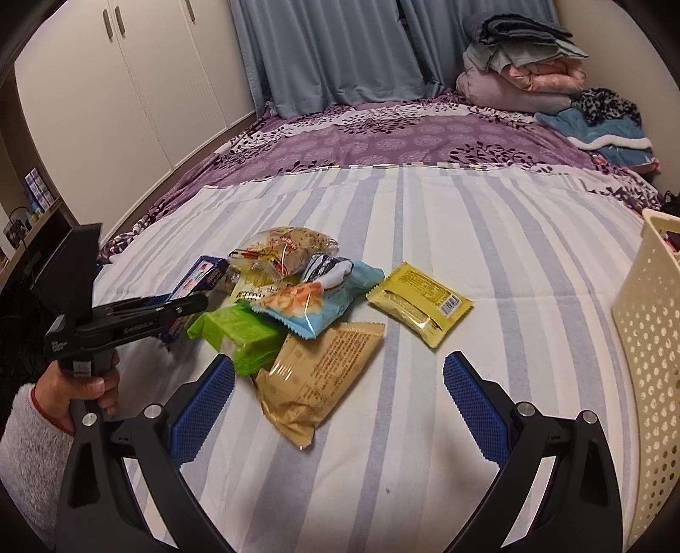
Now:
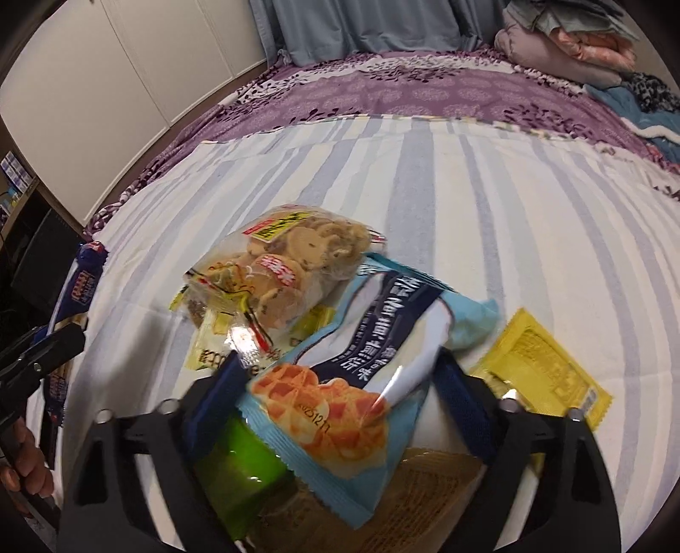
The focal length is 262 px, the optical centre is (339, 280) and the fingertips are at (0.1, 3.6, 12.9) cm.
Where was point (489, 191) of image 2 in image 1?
[405, 211]
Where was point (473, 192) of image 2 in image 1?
[394, 212]
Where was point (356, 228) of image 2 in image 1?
[322, 235]
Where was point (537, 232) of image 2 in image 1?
[432, 229]
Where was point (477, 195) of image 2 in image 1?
[397, 214]
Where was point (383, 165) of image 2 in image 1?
[341, 202]
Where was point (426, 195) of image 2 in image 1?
[364, 217]
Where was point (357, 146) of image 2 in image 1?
[327, 191]
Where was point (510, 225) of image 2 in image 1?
[414, 228]
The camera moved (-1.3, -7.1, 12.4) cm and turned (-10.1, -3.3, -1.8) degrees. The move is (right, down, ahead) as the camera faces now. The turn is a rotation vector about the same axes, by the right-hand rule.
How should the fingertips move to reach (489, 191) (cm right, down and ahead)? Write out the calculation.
Same point in image 1: (405, 211)
Lens distortion: too large to triangulate
Depth: about 17.7 cm
Right of the camera: about 12.1 cm
Down from the camera: about -7.1 cm
From the fingertips = (right, down, depth) - fingertips = (12.1, -7.1, 17.7) - (0.1, 3.6, 12.9) = (12.0, -10.7, 4.8) cm
Between the fingers? no
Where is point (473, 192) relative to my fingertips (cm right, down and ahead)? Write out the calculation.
Same point in image 1: (394, 212)
Lens distortion: too large to triangulate
Depth: about 18.0 cm
Right of the camera: about 10.6 cm
Down from the camera: about -7.0 cm
From the fingertips = (right, down, depth) - fingertips = (10.6, -7.0, 18.0) - (0.1, 3.6, 12.9) = (10.5, -10.6, 5.1) cm
Between the fingers? no
